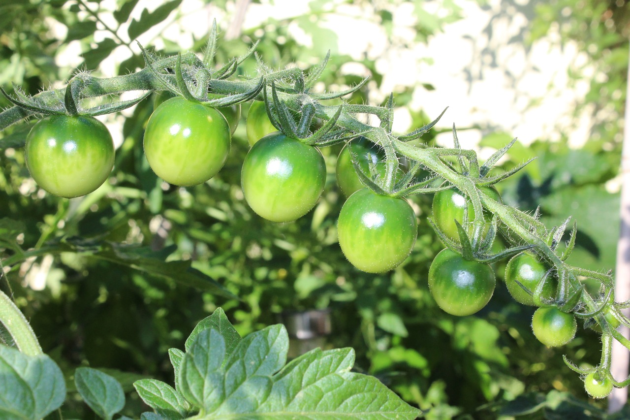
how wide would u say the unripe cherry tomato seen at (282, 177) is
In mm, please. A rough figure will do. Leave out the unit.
24
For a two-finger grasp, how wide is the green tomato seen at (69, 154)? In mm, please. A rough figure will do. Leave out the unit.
25
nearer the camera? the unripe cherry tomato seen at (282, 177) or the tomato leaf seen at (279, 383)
tomato leaf
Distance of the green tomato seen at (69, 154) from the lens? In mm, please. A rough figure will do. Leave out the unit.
234
